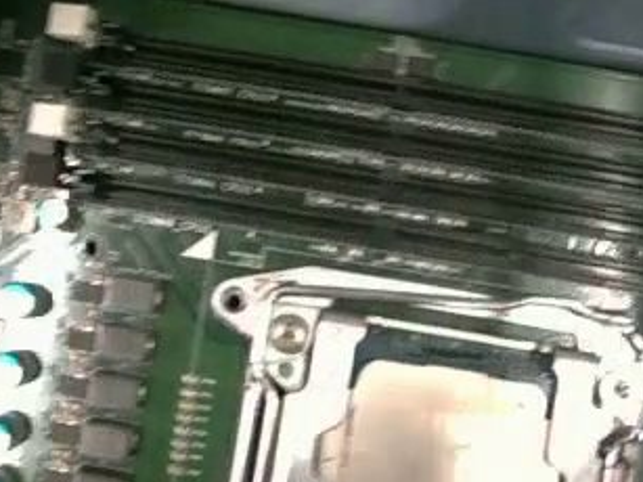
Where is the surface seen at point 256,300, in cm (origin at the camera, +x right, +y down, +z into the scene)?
(-1.4, 1.3, 17.9)

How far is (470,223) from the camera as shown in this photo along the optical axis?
7.22 inches

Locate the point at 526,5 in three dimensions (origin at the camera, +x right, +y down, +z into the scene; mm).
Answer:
(40, -46, 167)

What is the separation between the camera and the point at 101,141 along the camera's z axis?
17.3cm

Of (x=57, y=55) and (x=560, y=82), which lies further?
(x=560, y=82)

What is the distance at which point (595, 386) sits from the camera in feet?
0.589

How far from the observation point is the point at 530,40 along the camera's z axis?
0.183 meters

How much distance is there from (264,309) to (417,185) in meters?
0.043

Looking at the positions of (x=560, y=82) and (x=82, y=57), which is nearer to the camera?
(x=82, y=57)

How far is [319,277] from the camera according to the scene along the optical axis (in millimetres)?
181

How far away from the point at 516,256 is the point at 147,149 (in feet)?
0.272

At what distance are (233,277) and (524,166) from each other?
0.068m

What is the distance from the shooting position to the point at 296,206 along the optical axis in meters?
0.181

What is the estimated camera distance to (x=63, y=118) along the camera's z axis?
0.531 feet

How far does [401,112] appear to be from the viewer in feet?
0.603

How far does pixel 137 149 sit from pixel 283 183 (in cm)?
3.3

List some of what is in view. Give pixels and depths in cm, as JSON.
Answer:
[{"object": "cpu", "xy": [445, 451], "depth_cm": 17.4}, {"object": "green motherboard", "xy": [151, 422], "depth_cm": 17.8}]
